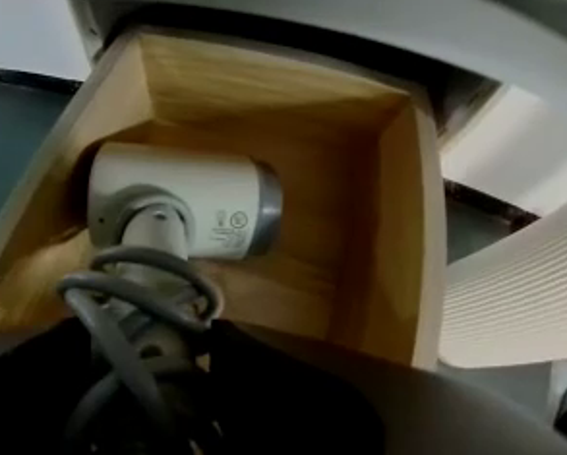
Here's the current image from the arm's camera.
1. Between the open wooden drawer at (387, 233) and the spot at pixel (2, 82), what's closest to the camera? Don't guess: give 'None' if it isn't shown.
When the open wooden drawer at (387, 233) and the spot at pixel (2, 82) are compared by distance to the camera, the closer is the open wooden drawer at (387, 233).
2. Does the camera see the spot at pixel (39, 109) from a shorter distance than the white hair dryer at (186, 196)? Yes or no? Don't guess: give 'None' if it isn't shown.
No.
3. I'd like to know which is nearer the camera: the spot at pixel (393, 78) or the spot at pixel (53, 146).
In the comparison between the spot at pixel (393, 78) and the spot at pixel (53, 146), the closer to the camera is the spot at pixel (53, 146).
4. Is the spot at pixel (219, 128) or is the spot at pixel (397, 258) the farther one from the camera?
Of the spot at pixel (219, 128) and the spot at pixel (397, 258), the one farther from the camera is the spot at pixel (219, 128).
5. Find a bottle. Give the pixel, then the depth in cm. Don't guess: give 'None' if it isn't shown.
None
